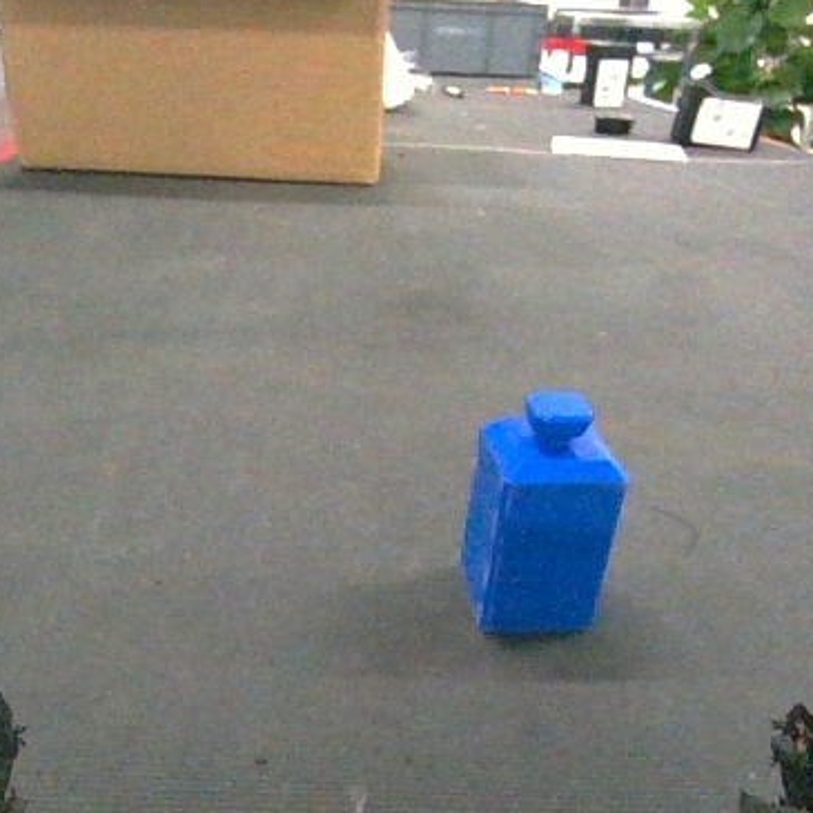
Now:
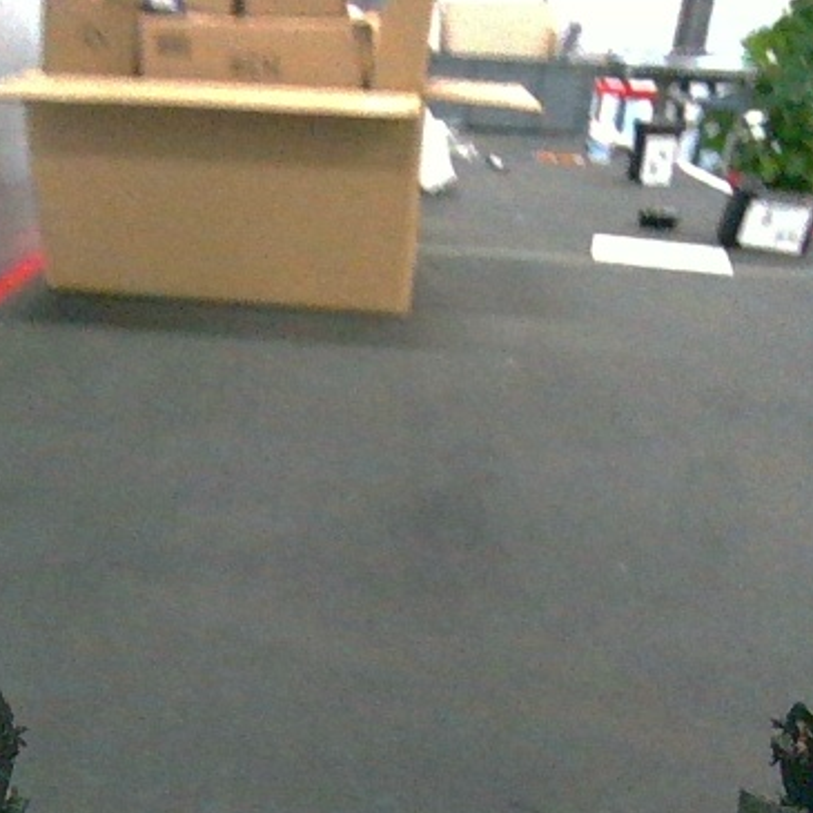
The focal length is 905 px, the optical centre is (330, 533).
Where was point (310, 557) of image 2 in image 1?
[304, 330]
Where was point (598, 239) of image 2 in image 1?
[556, 139]
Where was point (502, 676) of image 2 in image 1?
[497, 399]
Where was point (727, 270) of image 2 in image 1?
[682, 158]
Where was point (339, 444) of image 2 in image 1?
[322, 262]
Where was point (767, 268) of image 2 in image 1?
[719, 158]
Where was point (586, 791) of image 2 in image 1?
hidden
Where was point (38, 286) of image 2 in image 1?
[9, 166]
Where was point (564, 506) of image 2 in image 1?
[544, 300]
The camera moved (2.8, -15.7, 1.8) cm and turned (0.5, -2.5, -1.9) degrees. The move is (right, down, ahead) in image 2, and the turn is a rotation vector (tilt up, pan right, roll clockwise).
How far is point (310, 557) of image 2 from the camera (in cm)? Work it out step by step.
Match in image 1: (304, 330)
Lens distortion: small
Without the rotation = (304, 330) rotated by (-0.5, 2.5, 1.9) degrees = (350, 338)
Parallax in y = 338 - 557 = -219 px
Pixels from centre = 338 - 533 = -195 px
Depth = (focal length × move down - pixels from centre × move ahead) / parallax = (905 × (-15.7) - (-195) × 1.8) / (-219) = (-14208.5 - (-351)) / (-219) = -13857.5 / (-219) = 63.3 cm
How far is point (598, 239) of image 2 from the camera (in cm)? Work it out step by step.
Match in image 1: (556, 139)
Lens distortion: small
Without the rotation = (556, 139) rotated by (-0.5, 2.5, 1.9) degrees = (610, 152)
Parallax in y = 152 - 239 = -87 px
Pixels from centre = 152 - 533 = -381 px
Depth = (focal length × move down - pixels from centre × move ahead) / parallax = (905 × (-15.7) - (-381) × 1.8) / (-87) = (-14208.5 - (-685.8)) / (-87) = -13522.7 / (-87) = 155.4 cm
